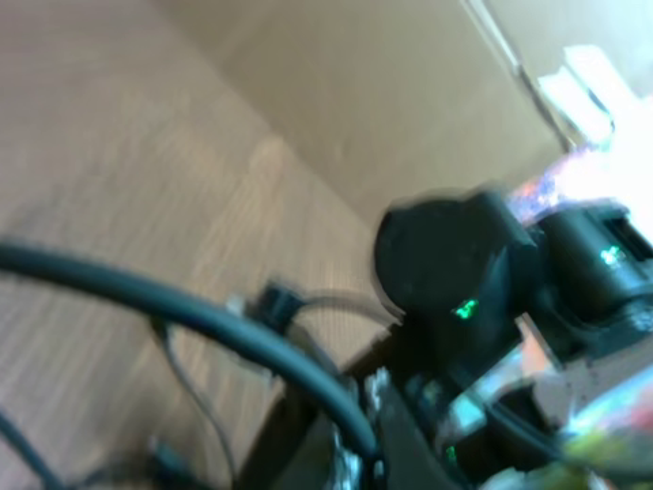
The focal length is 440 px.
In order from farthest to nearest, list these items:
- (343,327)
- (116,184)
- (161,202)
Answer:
(343,327), (161,202), (116,184)

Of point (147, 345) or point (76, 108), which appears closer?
point (147, 345)

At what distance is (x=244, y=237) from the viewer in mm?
533

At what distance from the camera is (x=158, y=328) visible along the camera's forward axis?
13.74 inches

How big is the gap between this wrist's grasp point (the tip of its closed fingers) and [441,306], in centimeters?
10.0

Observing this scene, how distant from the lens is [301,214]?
2.353 ft

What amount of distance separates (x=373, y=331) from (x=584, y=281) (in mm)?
453

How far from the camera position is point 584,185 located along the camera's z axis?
91.8 cm

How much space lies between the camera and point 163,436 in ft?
0.974

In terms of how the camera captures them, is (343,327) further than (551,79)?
No

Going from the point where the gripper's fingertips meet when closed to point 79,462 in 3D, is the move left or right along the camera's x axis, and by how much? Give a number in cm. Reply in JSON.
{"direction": "left", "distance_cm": 14.1}

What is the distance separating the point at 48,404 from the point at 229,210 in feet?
1.045

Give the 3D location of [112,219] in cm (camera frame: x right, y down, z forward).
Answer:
(-17.5, -2.1, 38.2)

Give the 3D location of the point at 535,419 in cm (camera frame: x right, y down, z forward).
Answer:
(22.0, 18.5, 44.4)

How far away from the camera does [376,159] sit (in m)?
0.901

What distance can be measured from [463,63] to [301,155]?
1.174ft

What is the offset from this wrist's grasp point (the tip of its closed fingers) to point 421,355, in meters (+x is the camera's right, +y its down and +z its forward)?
(0.043, 0.027, 0.143)

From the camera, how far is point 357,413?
71 millimetres

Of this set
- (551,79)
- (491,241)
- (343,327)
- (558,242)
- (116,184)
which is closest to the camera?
(491,241)

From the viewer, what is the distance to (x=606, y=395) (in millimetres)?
406

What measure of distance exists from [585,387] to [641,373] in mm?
53

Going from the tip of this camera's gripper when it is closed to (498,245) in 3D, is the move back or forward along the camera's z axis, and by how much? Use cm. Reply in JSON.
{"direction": "forward", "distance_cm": 9.5}

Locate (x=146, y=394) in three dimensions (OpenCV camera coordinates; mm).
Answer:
(-119, 99, 307)

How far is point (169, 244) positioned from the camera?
420mm

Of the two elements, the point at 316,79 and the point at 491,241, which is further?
the point at 316,79

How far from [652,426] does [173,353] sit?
77.89 inches

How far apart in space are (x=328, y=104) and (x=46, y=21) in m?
0.468
